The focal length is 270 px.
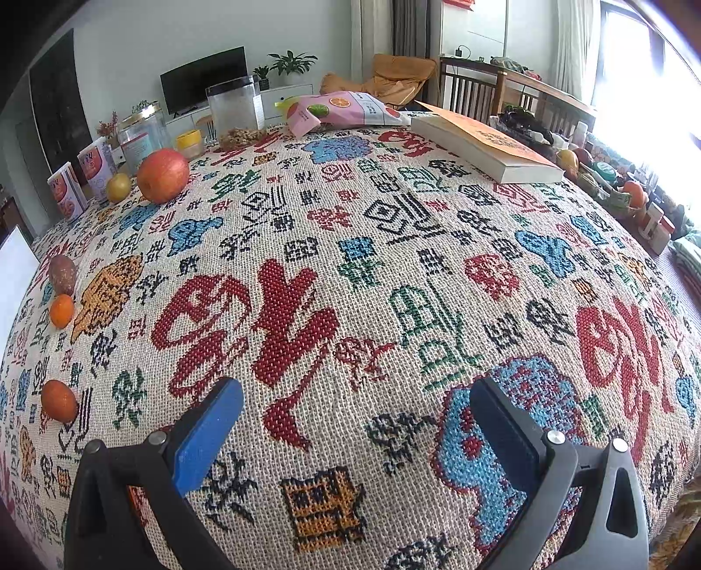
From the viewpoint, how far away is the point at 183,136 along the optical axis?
326 mm

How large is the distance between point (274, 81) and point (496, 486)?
2984 mm

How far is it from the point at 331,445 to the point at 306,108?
0.409 metres

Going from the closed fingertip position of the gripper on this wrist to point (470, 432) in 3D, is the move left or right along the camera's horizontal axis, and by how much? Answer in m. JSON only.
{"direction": "right", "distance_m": 0.052}

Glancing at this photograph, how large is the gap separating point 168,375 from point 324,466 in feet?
0.333

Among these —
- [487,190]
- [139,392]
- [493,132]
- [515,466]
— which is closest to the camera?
[515,466]

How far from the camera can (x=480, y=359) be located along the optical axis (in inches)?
5.04

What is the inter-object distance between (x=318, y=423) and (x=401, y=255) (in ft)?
0.379

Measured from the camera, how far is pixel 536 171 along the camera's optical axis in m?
0.251

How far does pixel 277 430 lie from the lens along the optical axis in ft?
0.360

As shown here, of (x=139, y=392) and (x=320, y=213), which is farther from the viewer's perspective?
(x=320, y=213)

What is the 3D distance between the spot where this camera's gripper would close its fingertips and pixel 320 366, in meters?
0.018

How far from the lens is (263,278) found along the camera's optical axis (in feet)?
0.556

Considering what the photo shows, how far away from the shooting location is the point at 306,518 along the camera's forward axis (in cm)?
8.5

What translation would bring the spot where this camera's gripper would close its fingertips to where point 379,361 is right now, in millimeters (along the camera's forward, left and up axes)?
(1, -11, 7)

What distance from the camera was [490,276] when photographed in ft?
0.538

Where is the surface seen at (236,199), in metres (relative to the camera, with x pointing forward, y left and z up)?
(0.237, 0.118, 0.102)

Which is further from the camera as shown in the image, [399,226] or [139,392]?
[399,226]

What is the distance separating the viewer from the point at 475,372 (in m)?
0.124

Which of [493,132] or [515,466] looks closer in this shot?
[515,466]

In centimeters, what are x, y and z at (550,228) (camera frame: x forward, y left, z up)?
(20.4, -19.0, 7.1)

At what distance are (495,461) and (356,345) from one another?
92mm

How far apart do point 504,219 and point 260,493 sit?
26.3 centimetres

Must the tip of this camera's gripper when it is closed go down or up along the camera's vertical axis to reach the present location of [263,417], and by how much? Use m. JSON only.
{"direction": "down", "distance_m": 0.018}

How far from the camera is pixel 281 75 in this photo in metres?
1.855

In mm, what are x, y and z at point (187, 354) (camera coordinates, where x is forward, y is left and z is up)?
(134, 97, -31)

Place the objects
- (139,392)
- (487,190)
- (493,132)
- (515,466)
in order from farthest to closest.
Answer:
(493,132)
(487,190)
(139,392)
(515,466)
